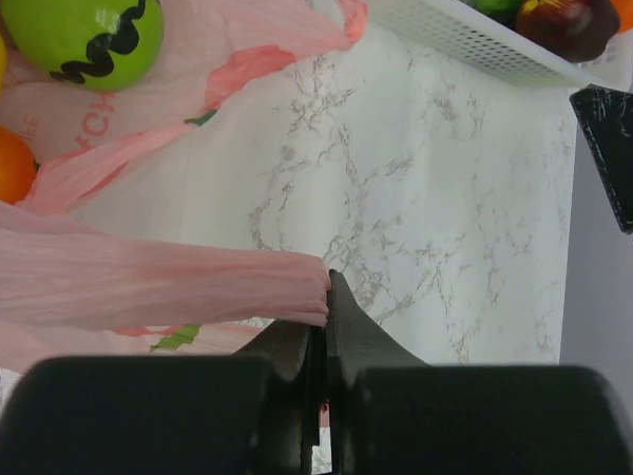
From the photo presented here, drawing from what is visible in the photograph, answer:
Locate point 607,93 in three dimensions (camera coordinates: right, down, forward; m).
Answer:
(0.144, -0.071, 0.198)

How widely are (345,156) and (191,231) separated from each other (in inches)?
6.13

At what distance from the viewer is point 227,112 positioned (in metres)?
0.33

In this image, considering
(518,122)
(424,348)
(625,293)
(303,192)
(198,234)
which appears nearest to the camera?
(198,234)

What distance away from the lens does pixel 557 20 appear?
35.4 centimetres

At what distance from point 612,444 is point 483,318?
0.49 m

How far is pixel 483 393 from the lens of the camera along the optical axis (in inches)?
1.27

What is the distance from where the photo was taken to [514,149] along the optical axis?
0.50 meters

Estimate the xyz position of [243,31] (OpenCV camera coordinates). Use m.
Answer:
(-0.051, -0.144, 0.287)

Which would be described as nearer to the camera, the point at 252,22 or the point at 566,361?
the point at 252,22

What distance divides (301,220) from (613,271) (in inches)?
18.93

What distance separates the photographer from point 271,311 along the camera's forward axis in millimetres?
105

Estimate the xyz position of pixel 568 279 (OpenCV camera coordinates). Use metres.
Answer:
(0.384, 0.064, 0.616)

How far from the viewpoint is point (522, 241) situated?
0.51 m

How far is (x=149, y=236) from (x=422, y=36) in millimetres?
319

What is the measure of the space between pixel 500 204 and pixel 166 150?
0.38 meters

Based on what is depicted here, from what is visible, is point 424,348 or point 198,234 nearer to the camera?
point 198,234

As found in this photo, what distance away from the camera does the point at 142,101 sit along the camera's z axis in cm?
28.1

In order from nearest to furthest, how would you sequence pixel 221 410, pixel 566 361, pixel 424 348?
pixel 221 410 < pixel 424 348 < pixel 566 361

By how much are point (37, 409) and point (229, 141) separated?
1.035 feet

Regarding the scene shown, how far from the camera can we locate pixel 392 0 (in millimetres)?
346

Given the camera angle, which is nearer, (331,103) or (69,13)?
(69,13)

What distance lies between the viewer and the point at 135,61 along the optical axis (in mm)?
241
